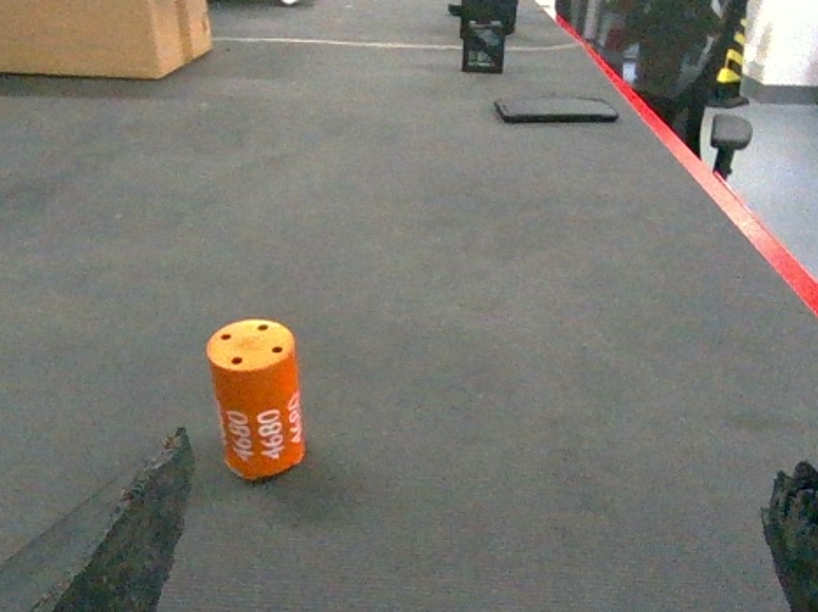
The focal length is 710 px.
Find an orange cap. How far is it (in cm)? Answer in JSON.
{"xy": [257, 398], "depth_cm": 36.0}
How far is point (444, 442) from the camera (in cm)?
42.3
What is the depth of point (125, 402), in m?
0.449
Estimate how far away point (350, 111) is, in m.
1.028
